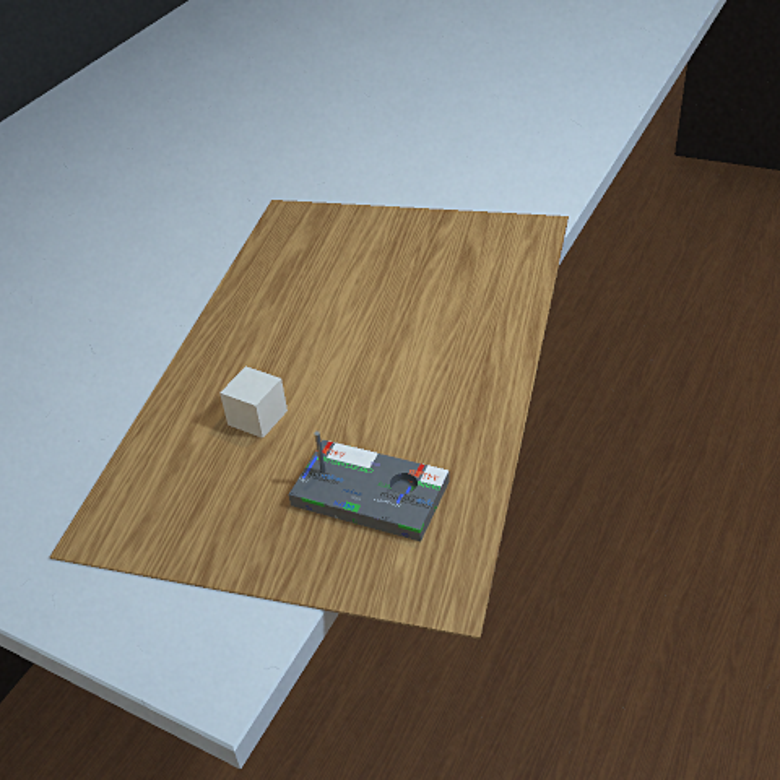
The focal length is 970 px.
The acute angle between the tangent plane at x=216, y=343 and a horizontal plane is 0 deg.
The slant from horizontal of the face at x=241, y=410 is 89 deg.
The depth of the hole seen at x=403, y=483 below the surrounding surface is 0.008 metres.
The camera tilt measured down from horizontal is 42 deg.
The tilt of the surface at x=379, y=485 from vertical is 90 deg.
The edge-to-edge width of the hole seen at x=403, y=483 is 0.022 metres.
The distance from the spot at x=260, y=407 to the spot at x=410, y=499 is 0.155 metres.
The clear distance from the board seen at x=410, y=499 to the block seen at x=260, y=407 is 0.056 metres.
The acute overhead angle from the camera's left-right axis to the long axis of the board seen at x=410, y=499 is 22 deg.
